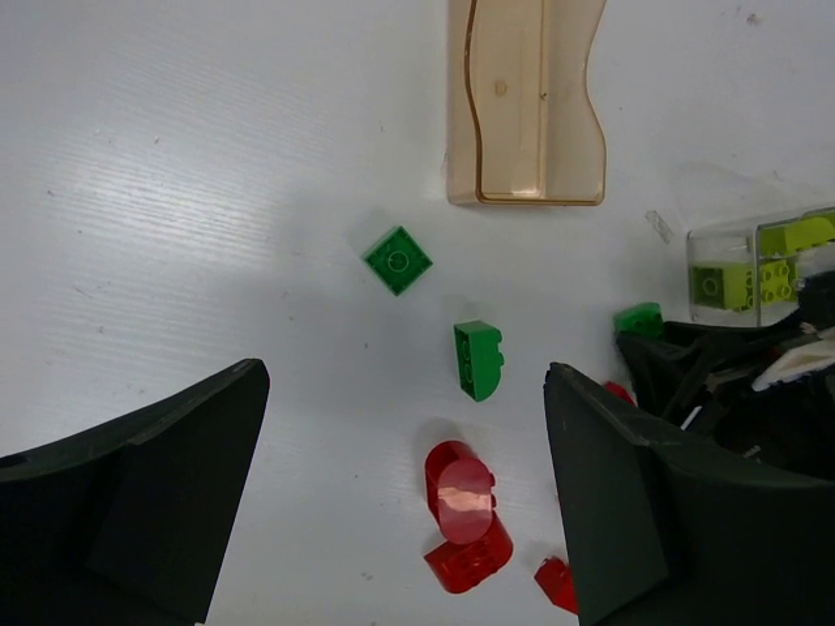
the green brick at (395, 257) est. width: 32mm
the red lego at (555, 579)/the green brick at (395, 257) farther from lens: The red lego
